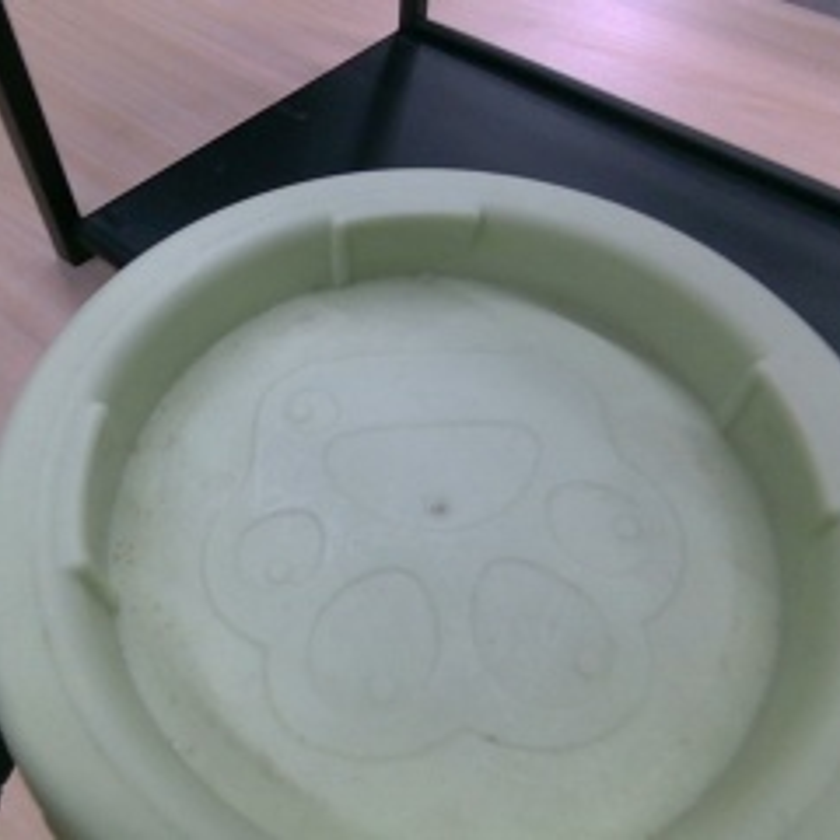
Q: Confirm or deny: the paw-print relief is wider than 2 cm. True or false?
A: True.
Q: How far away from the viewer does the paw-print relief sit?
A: 7.0 cm.
